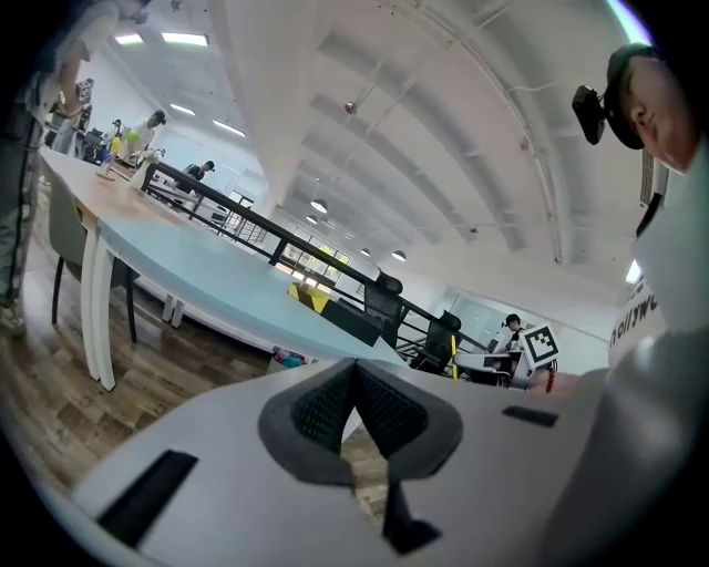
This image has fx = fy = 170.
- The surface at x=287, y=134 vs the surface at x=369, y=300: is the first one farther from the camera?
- Yes
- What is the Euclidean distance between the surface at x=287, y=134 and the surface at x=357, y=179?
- 2.31 metres
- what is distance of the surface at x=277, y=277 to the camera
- 0.88 metres
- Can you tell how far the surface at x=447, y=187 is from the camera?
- 3.35 metres
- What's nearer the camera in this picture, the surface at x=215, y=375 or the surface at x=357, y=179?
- The surface at x=215, y=375
